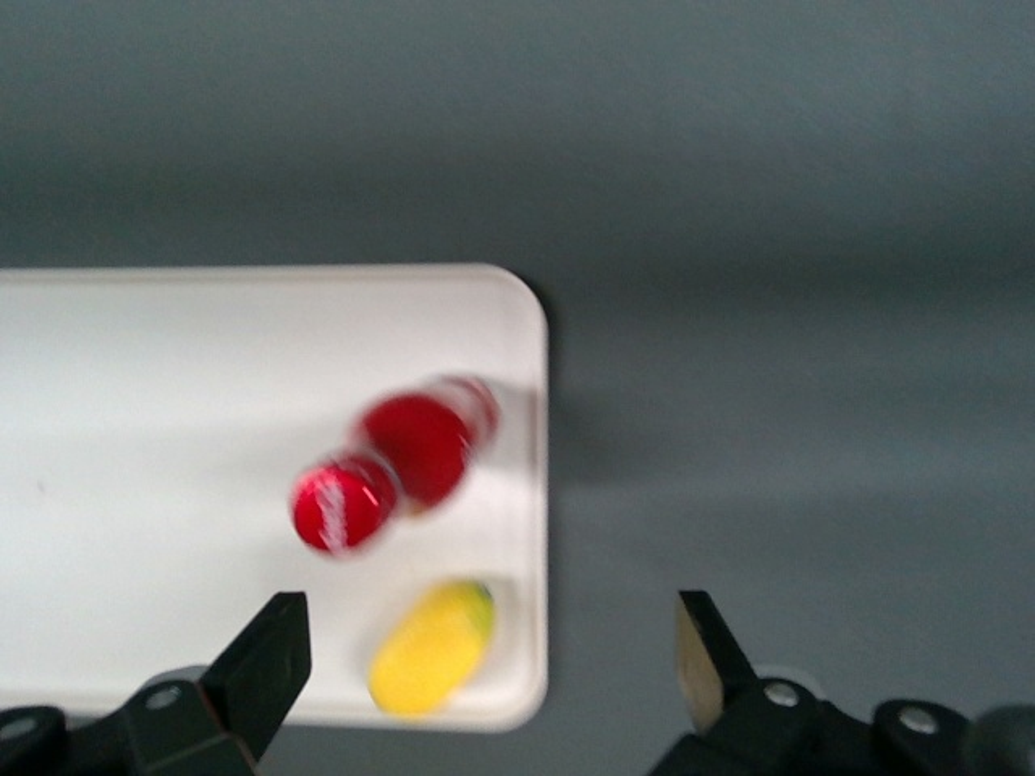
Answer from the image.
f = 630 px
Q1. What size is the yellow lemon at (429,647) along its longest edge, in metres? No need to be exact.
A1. Around 0.08 m long.

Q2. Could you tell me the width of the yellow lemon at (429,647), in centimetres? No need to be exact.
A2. It's about 5 cm across.

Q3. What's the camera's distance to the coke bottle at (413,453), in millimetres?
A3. The depth is 235 mm.

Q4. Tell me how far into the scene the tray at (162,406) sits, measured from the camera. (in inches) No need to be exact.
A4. It's about 14 in away.

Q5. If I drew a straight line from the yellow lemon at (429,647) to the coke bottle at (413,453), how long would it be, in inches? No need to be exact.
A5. Around 5 in, point to point.

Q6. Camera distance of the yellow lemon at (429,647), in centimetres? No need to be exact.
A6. Estimated at 32 cm.

